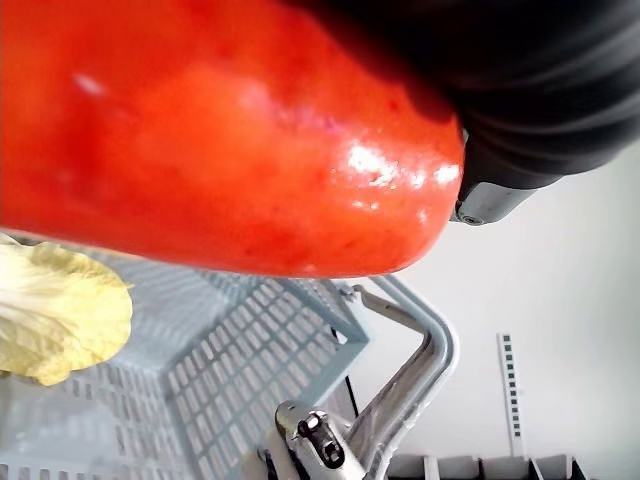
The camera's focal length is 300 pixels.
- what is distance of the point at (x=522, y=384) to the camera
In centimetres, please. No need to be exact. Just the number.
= 103
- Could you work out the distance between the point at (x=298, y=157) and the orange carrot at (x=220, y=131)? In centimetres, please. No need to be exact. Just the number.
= 2
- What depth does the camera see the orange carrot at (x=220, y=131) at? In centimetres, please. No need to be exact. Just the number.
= 6
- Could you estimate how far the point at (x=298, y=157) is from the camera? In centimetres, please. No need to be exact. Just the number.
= 7
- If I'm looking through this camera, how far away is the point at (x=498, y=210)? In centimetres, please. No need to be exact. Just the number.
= 11
